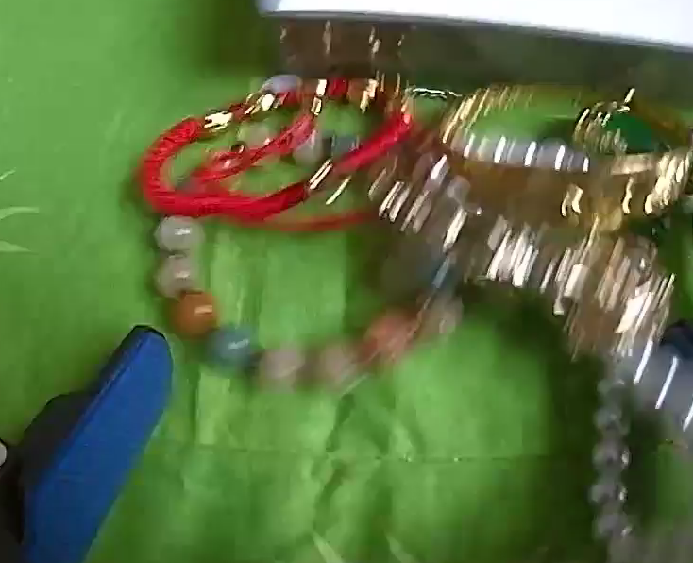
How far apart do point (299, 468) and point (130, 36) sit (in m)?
0.15

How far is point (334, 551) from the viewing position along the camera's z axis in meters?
0.10

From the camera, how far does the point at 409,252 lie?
4.61 inches

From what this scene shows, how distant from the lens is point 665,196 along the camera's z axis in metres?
0.11

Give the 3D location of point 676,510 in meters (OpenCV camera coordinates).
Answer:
(0.063, 0.049, 0.097)

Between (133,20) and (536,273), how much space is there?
158 mm

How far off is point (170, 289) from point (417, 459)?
0.06 meters

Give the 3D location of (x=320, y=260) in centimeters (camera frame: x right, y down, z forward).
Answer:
(-0.6, -0.5, 12.9)

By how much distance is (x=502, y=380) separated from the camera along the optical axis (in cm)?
11.4

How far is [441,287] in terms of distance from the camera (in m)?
0.11

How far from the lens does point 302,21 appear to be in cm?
13.3

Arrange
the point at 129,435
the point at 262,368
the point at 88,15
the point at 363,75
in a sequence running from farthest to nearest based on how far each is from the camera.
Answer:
the point at 88,15 → the point at 363,75 → the point at 262,368 → the point at 129,435

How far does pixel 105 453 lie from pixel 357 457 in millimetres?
47

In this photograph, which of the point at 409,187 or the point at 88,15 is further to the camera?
the point at 88,15

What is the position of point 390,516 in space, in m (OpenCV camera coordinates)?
(0.007, 0.045, 0.104)

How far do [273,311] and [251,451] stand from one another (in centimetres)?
3.1

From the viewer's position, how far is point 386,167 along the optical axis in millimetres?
130

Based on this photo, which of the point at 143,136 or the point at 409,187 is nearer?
the point at 409,187

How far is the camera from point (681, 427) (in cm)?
8.2

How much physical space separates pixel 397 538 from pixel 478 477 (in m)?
0.02

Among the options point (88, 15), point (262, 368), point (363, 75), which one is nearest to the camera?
point (262, 368)

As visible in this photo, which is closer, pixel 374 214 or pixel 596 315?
pixel 596 315

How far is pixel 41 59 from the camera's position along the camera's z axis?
0.572 feet
